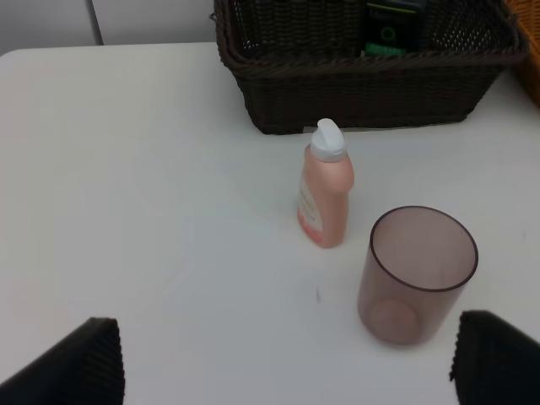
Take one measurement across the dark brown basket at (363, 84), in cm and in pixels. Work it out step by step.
Actual size ≈ 26.1 cm
Edge pixels: (227, 67), (506, 67)
Apparent size = 506 − 227 = 279 px
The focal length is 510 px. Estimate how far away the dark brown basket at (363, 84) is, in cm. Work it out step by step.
Depth = focal length × actual size ÷ apparent size = 510 × 26.1 ÷ 279 = 47.7 cm
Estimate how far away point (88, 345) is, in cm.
9.6
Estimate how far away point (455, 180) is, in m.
0.518
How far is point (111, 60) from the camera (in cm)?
64.6
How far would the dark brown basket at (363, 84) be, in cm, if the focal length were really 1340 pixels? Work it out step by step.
Depth = focal length × actual size ÷ apparent size = 1340 × 26.1 ÷ 279 = 125.4 cm
